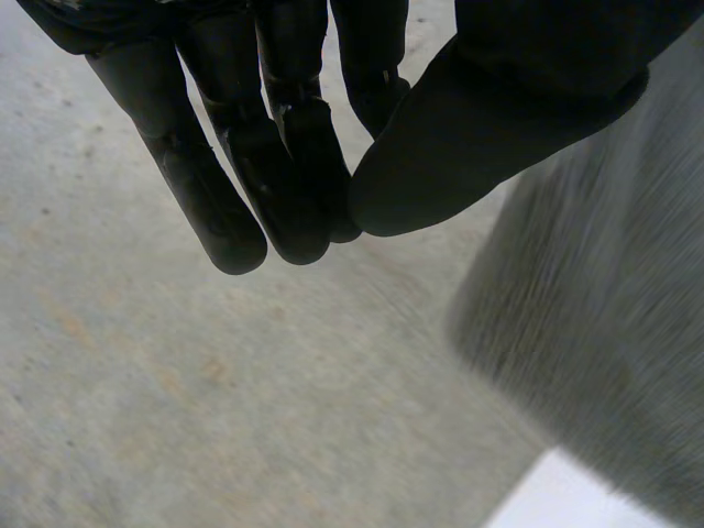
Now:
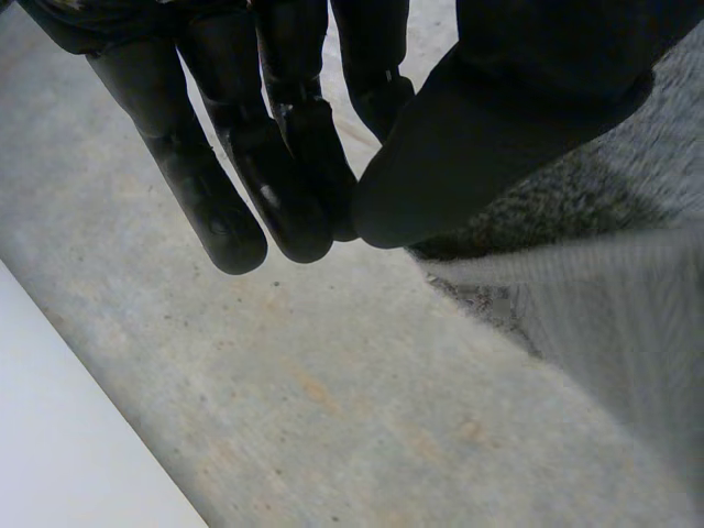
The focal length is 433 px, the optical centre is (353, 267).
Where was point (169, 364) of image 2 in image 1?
out of view
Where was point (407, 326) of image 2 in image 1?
[173, 271]
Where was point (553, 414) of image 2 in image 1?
[286, 361]
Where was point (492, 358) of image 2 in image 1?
[245, 309]
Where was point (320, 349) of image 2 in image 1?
[82, 283]
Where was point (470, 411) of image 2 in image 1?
[216, 354]
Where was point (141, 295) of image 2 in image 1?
out of view
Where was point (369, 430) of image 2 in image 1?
[118, 364]
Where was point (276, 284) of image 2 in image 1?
[46, 211]
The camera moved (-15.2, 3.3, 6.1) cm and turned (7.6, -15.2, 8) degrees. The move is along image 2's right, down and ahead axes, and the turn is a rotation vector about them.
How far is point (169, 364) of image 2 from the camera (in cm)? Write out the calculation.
Match in image 1: out of view, so can't triangulate
Estimated depth ≈ 65.3 cm
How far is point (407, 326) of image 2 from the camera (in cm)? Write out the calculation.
Match in image 1: (173, 271)
Lens distortion: small
Corrected for the turn = (173, 271) rotated by (-7.6, 15.2, -8) degrees = (301, 343)
Disparity in x = 301 - 407 = -106 px
Pixels from centre = 301 - 353 = -52 px
Depth = (focal length * move right - pixels from centre * move ahead) / disparity = (433 * (-15.2) - (-52) * 6.1) / (-106) = (-6581.6 - (-317.2)) / (-106) = -6264.4 / (-106) = 59.1 cm
